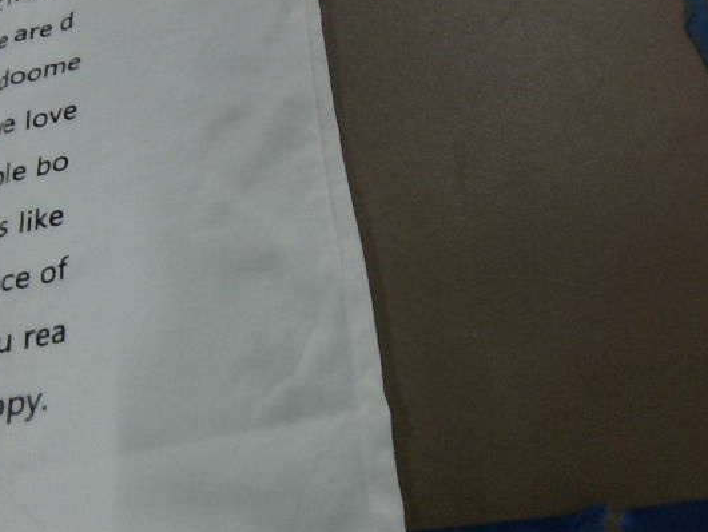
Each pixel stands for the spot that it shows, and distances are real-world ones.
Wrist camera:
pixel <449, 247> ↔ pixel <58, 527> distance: 14.8 centimeters
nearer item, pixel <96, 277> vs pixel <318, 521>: pixel <318, 521>
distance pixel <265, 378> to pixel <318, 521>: 4.4 centimeters
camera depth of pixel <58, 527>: 19.0 centimeters
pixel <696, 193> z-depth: 17.8 centimeters
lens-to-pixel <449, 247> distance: 19.0 centimeters
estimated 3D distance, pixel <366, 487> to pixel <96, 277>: 11.8 centimeters
